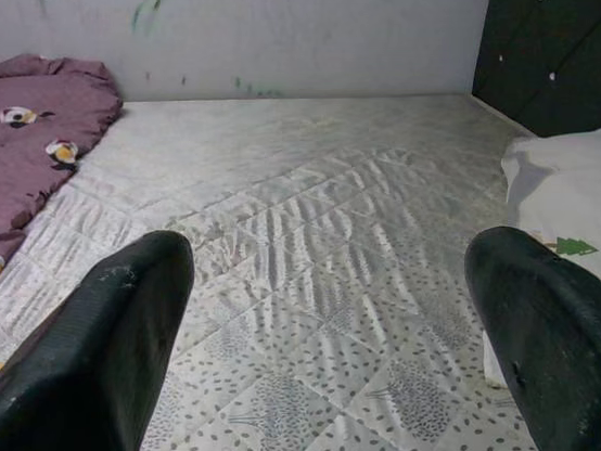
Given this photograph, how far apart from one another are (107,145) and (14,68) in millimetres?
517

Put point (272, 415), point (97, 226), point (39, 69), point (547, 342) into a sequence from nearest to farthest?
point (547, 342) → point (272, 415) → point (97, 226) → point (39, 69)

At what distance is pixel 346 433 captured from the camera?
47.3cm

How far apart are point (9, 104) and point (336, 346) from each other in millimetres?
1226

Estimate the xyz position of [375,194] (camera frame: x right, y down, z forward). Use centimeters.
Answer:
(15.9, -6.5, 94.0)

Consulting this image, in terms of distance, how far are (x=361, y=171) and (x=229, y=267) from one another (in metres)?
0.45

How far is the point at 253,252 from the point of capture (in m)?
0.76

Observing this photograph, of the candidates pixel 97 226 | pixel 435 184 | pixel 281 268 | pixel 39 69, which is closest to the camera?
pixel 281 268

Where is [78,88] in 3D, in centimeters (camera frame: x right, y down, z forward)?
(-67.2, -41.6, 134.3)

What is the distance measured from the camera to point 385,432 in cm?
47.3

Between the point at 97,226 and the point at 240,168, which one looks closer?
the point at 97,226

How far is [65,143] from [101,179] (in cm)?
17.1

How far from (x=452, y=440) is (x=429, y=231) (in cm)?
42.2

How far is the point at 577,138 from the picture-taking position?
829 mm

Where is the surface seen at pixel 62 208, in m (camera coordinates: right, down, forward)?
(-0.475, -0.033, 0.884)

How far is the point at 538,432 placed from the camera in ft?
0.25

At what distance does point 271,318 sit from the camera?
62.0cm

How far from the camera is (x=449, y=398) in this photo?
51.0 cm

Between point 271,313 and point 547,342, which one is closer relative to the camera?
point 547,342

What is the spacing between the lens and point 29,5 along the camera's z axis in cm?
136.4

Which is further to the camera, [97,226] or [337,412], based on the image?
[97,226]

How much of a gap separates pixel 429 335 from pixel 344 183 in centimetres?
46.5

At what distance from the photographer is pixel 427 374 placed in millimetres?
539
